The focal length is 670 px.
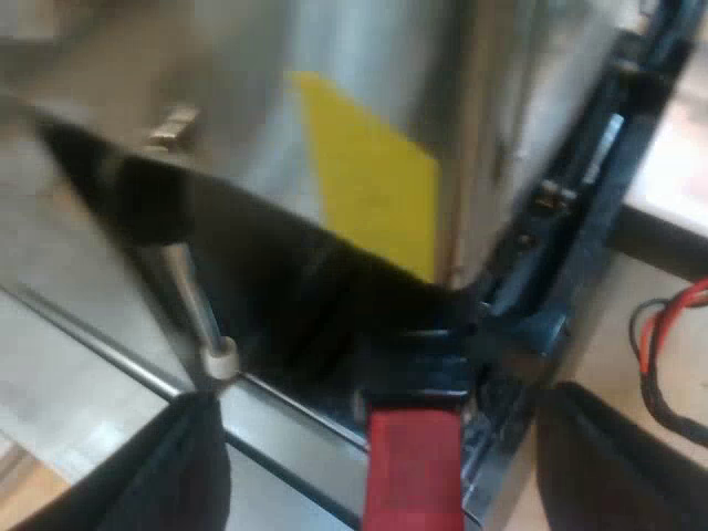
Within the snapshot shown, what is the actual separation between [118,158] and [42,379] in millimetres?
172

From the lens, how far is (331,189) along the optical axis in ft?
0.41

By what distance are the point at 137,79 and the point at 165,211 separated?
0.215 ft

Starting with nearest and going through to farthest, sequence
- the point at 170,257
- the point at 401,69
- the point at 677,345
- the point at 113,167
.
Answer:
the point at 401,69
the point at 113,167
the point at 170,257
the point at 677,345

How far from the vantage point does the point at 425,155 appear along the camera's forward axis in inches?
4.15

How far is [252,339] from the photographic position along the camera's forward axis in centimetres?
31.1

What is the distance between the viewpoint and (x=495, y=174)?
114 mm

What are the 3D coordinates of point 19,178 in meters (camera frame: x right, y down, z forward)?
(-0.195, -0.059, 0.385)

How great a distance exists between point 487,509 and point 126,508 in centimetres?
21.9

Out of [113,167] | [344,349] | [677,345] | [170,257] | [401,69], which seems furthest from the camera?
[677,345]

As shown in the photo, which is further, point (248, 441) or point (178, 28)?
point (248, 441)

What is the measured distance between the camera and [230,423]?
0.30 metres

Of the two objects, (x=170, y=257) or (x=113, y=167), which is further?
(x=170, y=257)

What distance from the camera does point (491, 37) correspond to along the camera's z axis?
88 millimetres

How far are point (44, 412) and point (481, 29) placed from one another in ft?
0.93

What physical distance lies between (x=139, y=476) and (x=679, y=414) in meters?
0.33

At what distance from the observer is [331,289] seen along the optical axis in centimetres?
33.0

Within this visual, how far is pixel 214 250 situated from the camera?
24.5cm

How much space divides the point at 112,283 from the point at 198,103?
0.757 ft

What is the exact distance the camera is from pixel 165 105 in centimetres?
14.0

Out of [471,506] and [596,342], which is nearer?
[471,506]

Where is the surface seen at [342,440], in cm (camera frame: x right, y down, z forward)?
(-0.9, 6.8, 28.9)

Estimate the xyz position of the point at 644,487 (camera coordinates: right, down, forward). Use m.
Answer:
(0.034, 0.025, 0.081)
